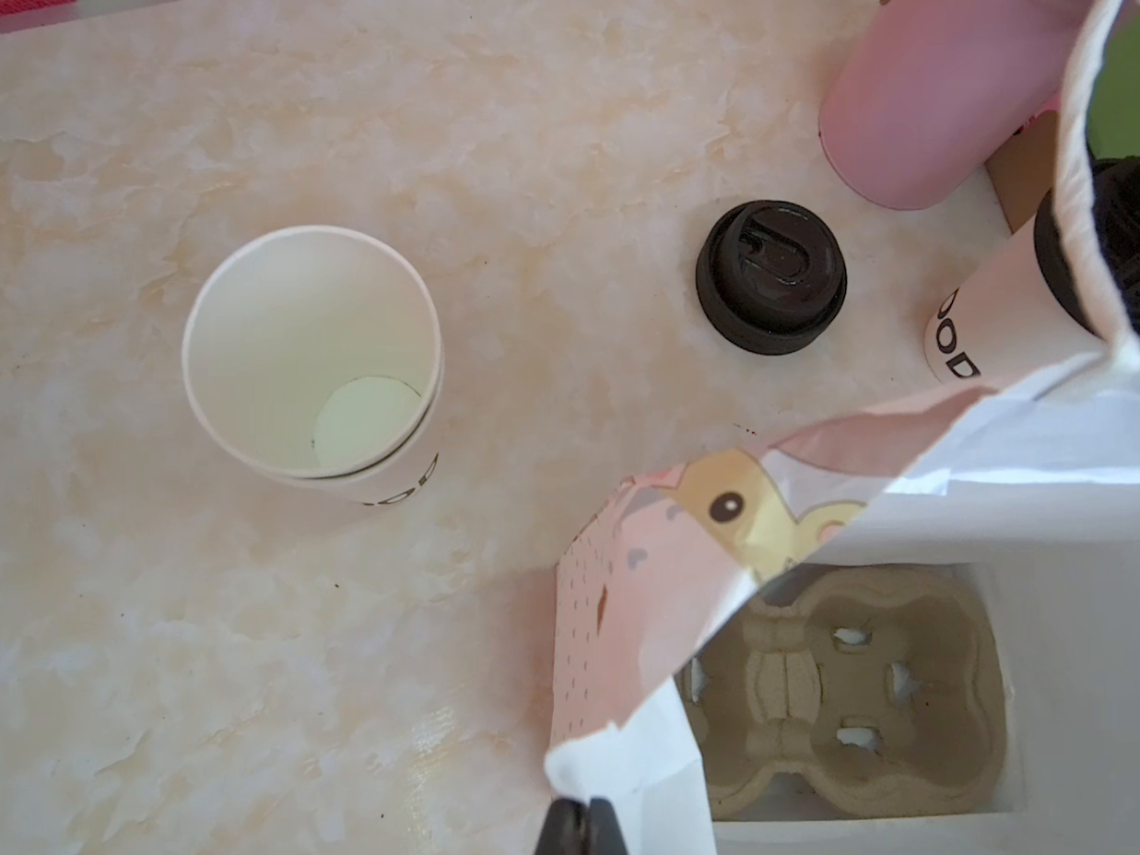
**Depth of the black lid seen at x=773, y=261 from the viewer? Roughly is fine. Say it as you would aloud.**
three hundred sixty millimetres

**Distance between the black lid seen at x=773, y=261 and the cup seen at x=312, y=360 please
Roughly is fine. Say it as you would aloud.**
two hundred fifty-six millimetres

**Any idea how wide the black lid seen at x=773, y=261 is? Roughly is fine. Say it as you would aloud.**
eighty-five millimetres

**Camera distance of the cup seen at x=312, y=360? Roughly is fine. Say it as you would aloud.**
two hundred eighty-eight millimetres

